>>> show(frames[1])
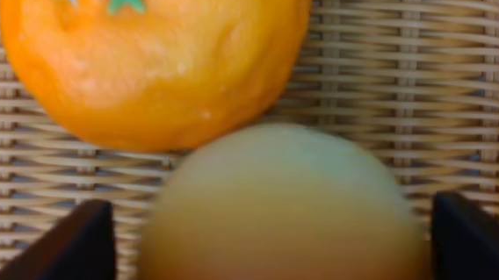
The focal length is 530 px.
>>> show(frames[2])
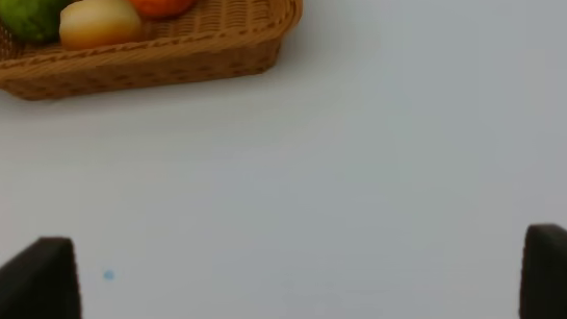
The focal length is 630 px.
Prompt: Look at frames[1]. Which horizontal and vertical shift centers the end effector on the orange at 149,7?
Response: Correction is 2.6 centimeters to the left and 4.9 centimeters up.

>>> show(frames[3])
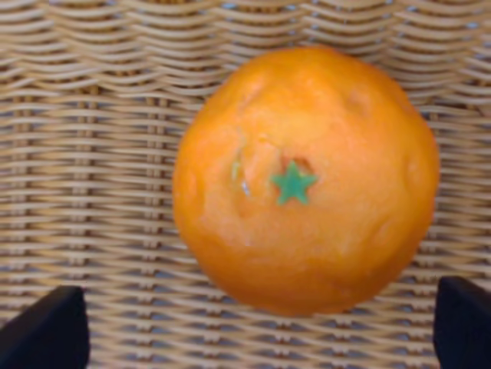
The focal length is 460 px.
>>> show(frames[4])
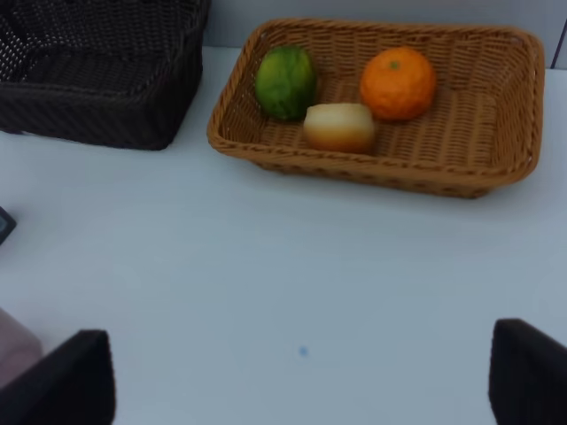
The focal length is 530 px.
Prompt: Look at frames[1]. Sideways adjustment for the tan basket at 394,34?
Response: My estimate is 4.0 centimeters to the right.

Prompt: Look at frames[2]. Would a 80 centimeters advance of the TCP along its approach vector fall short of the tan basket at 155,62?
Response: Nope.

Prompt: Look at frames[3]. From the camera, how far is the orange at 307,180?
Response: 11.0 centimeters from the camera.

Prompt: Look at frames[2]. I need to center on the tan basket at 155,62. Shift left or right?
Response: Left.

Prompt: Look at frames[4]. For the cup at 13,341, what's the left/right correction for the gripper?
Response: Approximately 21.9 centimeters to the left.

